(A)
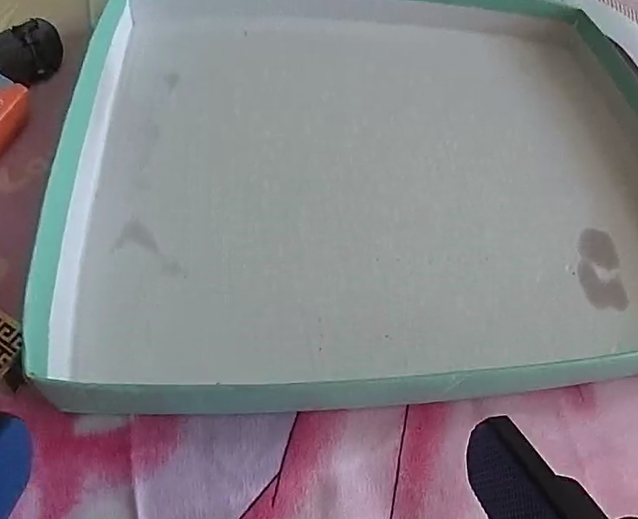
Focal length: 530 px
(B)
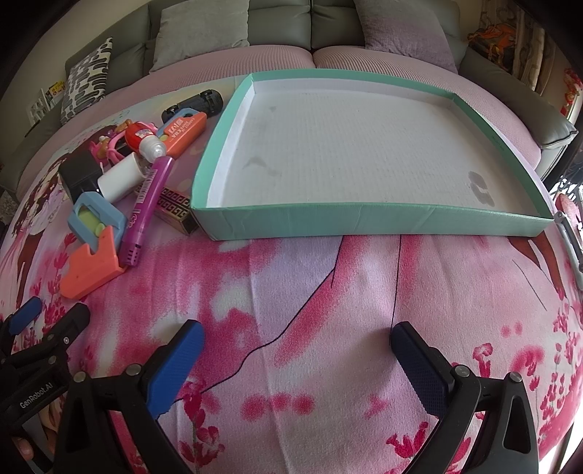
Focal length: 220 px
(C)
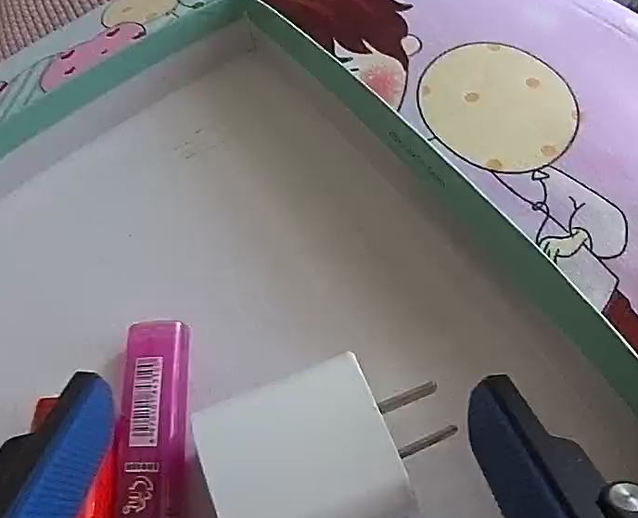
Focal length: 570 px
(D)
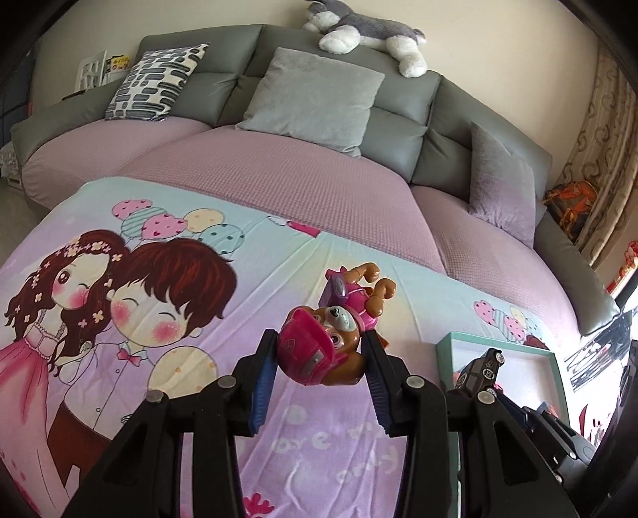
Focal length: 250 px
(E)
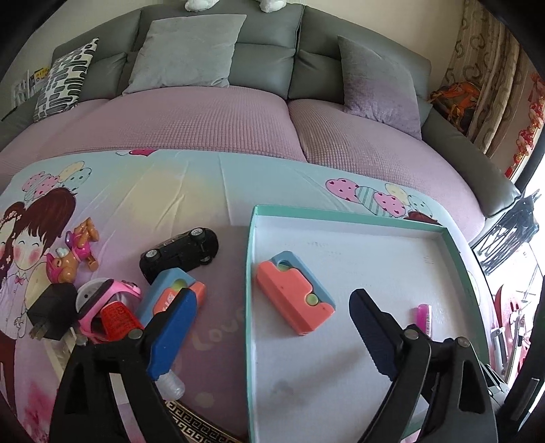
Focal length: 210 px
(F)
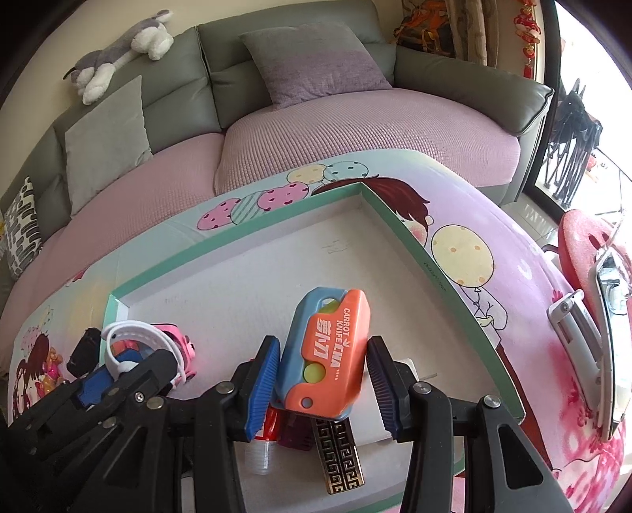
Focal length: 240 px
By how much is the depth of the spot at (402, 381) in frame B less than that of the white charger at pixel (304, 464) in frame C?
3.1 centimetres.
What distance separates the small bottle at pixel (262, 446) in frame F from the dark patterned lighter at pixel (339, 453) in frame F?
Approx. 4.5 centimetres.
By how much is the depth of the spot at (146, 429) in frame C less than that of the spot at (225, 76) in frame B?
19.6 centimetres.
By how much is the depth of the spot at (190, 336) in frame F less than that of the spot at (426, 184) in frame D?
65.3 centimetres.
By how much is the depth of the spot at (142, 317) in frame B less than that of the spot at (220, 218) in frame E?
11.4 centimetres.
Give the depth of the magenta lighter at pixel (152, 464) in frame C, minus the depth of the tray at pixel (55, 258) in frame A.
-2.7 centimetres.
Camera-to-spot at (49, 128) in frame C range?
Approx. 21.2 centimetres.
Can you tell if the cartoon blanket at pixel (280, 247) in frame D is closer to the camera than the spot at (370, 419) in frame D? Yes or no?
No.
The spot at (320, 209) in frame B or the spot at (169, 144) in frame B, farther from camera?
The spot at (169, 144) in frame B.
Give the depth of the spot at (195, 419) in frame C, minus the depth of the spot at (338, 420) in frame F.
2.8 centimetres.
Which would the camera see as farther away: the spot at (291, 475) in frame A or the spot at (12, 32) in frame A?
The spot at (12, 32) in frame A.
